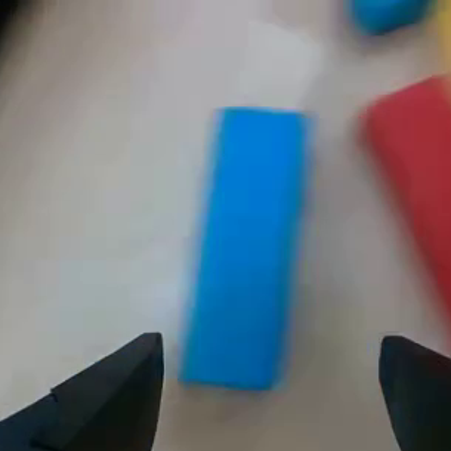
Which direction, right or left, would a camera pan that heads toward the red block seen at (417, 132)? Right
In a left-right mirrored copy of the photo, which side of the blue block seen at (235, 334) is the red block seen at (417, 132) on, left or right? Left
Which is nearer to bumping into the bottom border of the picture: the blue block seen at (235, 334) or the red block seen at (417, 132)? The blue block
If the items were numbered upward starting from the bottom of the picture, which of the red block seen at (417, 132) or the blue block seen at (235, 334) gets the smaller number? The blue block
